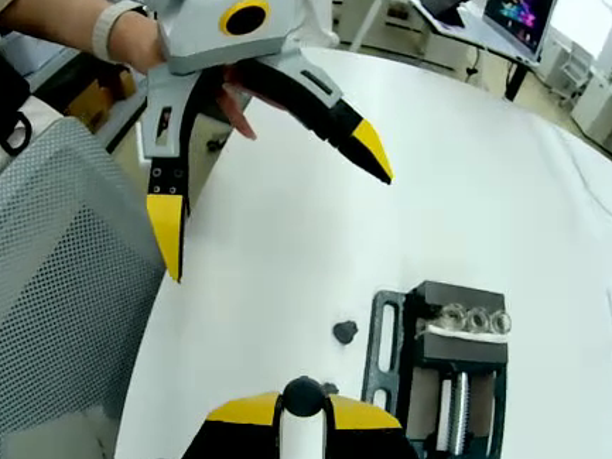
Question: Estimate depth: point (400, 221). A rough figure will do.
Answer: 29 centimetres

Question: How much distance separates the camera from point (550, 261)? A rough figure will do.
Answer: 28 centimetres

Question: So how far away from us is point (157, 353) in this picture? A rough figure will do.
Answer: 21 centimetres

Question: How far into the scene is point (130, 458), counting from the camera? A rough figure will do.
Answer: 15 centimetres

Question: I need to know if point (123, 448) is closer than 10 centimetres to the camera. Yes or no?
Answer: no

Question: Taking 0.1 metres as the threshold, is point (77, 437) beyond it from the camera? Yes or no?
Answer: yes

